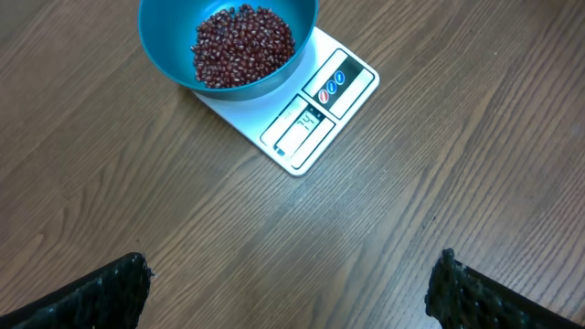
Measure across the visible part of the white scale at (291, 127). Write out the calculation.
True size ≈ 15.0 cm
Opposite edges: (247, 137), (330, 37)
Apparent size = sqrt((330 - 247)^2 + (137 - 37)^2) = 130 px
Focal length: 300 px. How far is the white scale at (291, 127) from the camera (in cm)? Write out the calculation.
Depth = focal length * true size / apparent size = 300 * 15.0 / 130 = 34.6 cm
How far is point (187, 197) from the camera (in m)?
0.340
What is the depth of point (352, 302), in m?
0.305
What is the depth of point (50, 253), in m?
0.339
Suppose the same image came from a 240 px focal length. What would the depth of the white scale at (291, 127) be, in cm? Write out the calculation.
Depth = focal length * true size / apparent size = 240 * 15.0 / 130 = 27.7 cm
